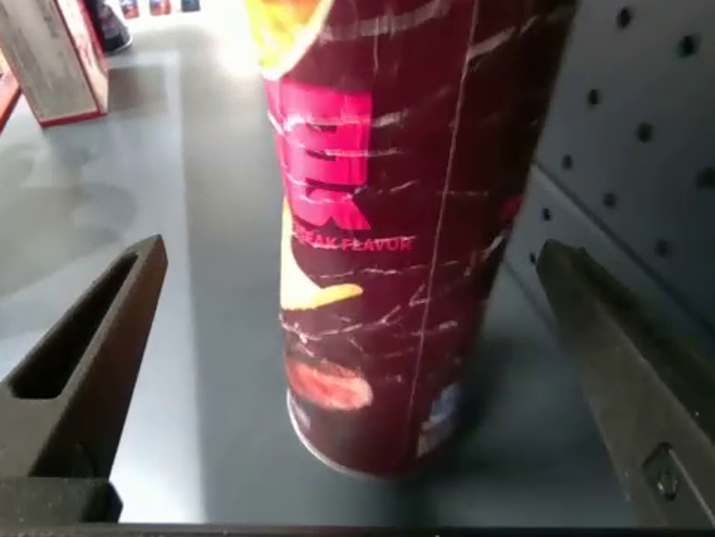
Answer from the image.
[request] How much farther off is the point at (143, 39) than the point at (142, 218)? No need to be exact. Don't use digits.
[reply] twenty centimetres
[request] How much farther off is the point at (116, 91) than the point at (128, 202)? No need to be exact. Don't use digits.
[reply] ten centimetres
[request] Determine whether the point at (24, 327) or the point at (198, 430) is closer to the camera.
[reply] the point at (198, 430)
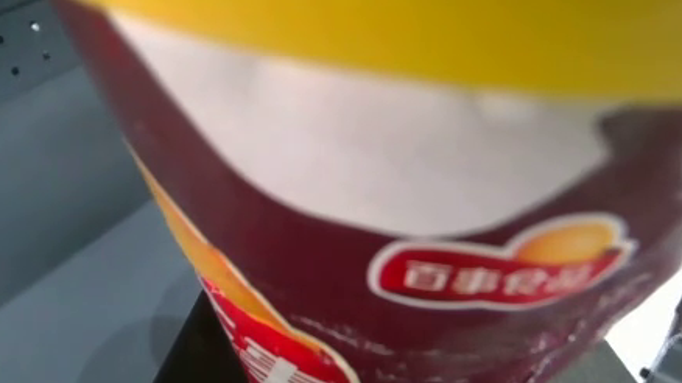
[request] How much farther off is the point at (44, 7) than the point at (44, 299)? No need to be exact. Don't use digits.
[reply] ten centimetres
